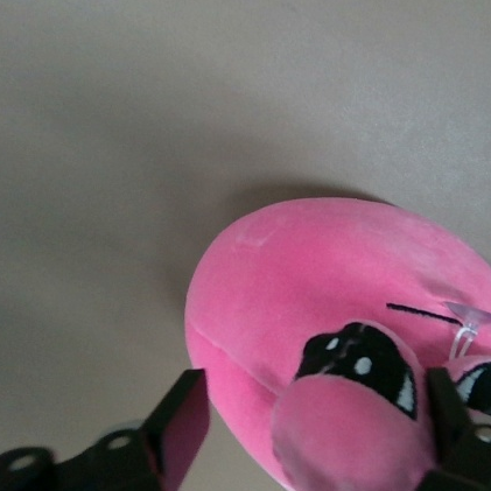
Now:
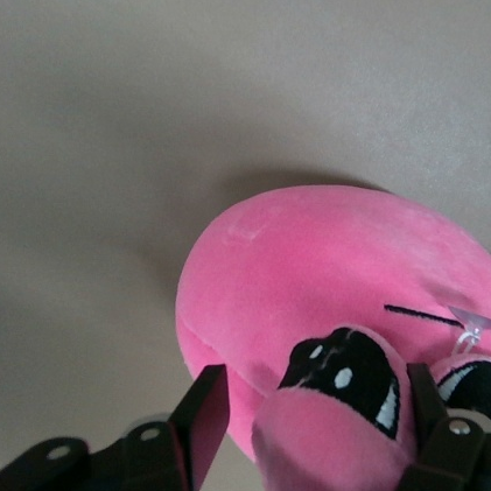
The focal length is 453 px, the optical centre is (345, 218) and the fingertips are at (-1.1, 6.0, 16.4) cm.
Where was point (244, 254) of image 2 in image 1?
[252, 259]
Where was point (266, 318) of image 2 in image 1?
[274, 318]
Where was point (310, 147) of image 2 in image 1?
[314, 163]
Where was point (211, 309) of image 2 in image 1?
[221, 312]
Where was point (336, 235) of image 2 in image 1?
[340, 239]
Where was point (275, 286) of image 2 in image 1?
[283, 287]
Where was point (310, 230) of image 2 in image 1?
[316, 235]
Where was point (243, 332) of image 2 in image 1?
[252, 333]
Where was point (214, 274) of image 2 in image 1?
[223, 280]
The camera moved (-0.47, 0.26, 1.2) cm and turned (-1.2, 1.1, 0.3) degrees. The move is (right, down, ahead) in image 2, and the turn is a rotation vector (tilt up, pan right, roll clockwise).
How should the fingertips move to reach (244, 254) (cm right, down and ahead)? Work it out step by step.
Same point in image 1: (252, 259)
Lens distortion: small
With the camera's turn undone = (252, 259) rotated by (1.2, -1.1, -0.3) degrees = (243, 250)
Parallax in y = 250 - 254 = -4 px, too small to triangulate
Depth by eye ~ 22.6 cm
Right of the camera = (x - centre x) * depth / focal length = (244 - 345) * 22.6 / 453 = -5.0 cm
Down from the camera = (y - centre y) * depth / focal length = (254 - 218) * 22.6 / 453 = 1.8 cm
Offset = (right, down, depth) - fingertips = (-5.0, 1.8, 22.6) - (-1.1, 6.0, 16.4) = (-3.9, -4.2, 6.2) cm
Between the fingers? no
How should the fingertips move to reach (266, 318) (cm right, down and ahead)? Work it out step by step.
Same point in image 1: (274, 318)
Lens distortion: small
With the camera's turn undone = (274, 318) rotated by (1.2, -1.1, -0.3) degrees = (266, 309)
Parallax in y = 309 - 318 = -9 px, too small to triangulate
Depth by eye ~ 20.7 cm
Right of the camera = (x - centre x) * depth / focal length = (266 - 345) * 20.7 / 453 = -3.6 cm
Down from the camera = (y - centre y) * depth / focal length = (318 - 218) * 20.7 / 453 = 4.6 cm
Offset = (right, down, depth) - fingertips = (-3.6, 4.6, 20.7) - (-1.1, 6.0, 16.4) = (-2.5, -1.4, 4.3) cm
Between the fingers? no
